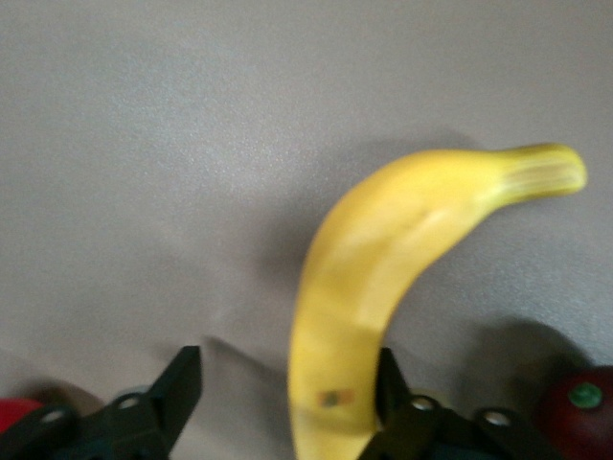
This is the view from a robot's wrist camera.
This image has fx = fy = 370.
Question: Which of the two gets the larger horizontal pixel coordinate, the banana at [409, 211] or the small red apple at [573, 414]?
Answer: the small red apple

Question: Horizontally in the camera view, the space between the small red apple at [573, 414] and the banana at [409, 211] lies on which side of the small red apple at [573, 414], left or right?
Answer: left

